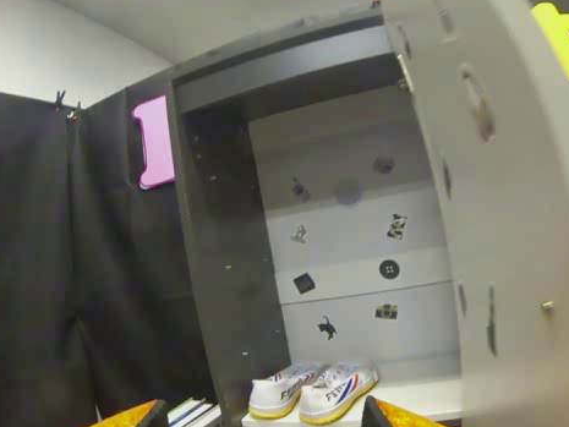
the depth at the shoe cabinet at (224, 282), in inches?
About 23.5 inches.
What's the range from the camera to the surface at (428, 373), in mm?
About 580 millimetres.
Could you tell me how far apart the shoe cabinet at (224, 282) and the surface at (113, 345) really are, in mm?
About 633 millimetres.
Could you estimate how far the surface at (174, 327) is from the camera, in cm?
About 95.3 centimetres.
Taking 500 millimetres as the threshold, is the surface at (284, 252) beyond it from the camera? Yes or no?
Yes.
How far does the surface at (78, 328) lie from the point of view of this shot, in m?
About 1.036 metres.
